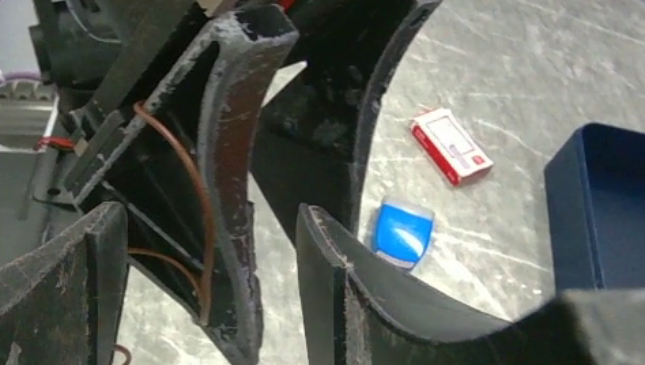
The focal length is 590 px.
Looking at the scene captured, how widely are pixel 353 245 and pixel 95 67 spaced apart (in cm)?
34.0

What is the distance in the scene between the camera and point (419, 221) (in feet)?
1.617

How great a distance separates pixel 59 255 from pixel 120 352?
0.337 metres

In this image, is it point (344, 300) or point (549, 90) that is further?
point (549, 90)

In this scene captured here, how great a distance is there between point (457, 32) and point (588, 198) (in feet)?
0.858

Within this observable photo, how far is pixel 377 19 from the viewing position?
0.190 m

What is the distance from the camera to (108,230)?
12.3 centimetres

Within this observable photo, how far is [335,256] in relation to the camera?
0.348 feet

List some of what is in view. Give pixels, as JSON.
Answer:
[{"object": "brown cable", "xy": [208, 229]}]

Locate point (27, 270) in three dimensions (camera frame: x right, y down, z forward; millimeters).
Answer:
(-50, 15, 96)

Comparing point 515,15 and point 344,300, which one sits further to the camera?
point 515,15

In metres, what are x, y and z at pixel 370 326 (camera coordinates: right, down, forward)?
(0.006, 0.017, 0.075)

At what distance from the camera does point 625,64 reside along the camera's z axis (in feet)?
2.271

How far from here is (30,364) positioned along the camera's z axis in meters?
0.074

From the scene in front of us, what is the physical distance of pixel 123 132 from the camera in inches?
6.23

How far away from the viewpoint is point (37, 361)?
0.252 ft

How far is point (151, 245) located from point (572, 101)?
0.559 m

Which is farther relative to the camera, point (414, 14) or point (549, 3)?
point (549, 3)
